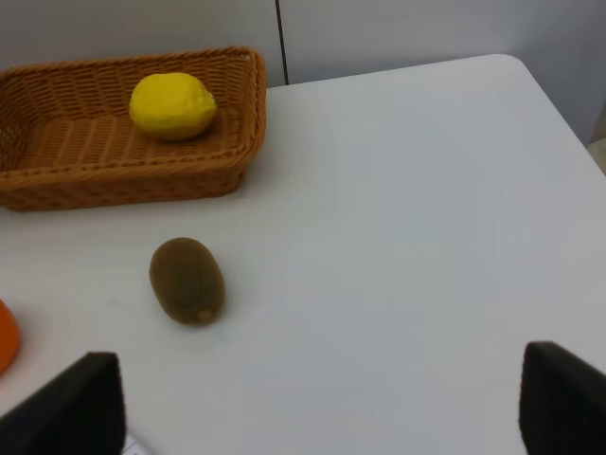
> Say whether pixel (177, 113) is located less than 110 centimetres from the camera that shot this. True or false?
True.
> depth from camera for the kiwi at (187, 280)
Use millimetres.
432 millimetres.
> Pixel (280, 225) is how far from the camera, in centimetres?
52.5 centimetres.
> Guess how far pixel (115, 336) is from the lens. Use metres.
0.449 metres.
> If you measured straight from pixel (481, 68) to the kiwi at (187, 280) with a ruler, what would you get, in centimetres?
46.4 centimetres.
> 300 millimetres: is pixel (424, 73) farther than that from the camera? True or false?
True.
